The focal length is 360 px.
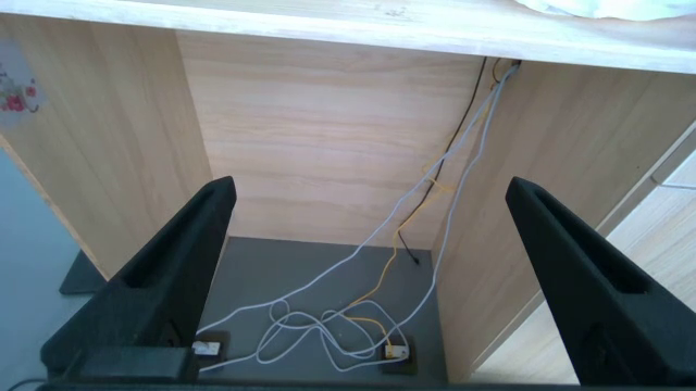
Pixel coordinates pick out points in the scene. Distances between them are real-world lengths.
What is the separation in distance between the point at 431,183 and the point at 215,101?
637 millimetres

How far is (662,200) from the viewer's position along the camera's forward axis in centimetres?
43.8

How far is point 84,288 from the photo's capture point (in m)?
1.110

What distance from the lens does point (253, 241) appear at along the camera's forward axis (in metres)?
1.308

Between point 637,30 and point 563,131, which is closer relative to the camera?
point 637,30

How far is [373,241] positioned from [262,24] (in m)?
1.077

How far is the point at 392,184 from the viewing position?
1115 mm

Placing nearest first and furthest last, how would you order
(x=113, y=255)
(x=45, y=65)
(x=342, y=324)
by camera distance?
(x=45, y=65) < (x=113, y=255) < (x=342, y=324)

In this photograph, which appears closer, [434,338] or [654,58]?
[654,58]

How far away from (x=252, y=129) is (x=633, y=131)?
81.9cm

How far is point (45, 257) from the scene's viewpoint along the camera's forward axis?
47.23 inches

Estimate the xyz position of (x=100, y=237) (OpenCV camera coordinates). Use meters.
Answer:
(-0.413, 0.058, 0.611)

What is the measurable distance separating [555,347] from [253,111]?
879mm

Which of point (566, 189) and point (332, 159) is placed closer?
point (566, 189)

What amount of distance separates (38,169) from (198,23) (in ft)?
1.209

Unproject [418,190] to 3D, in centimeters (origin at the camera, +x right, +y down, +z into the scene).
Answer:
(21.1, -3.5, 112.2)

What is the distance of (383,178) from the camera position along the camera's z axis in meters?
1.102

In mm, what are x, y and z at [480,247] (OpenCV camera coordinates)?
(324, 112, 912)

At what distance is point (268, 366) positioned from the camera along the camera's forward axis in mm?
1060

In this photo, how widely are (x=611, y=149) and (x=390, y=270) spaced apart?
2.771 ft

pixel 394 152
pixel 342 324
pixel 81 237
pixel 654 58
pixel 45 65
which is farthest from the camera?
pixel 342 324

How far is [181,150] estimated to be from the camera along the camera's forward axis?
2.897 feet

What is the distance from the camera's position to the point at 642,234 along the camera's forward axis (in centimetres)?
47.8
